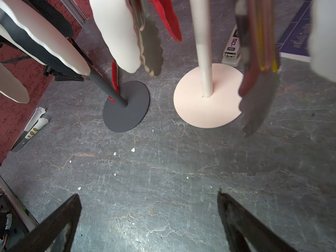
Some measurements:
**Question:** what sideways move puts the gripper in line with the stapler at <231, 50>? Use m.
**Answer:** Right by 0.157 m

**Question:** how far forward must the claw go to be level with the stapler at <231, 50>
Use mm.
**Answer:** About 237 mm

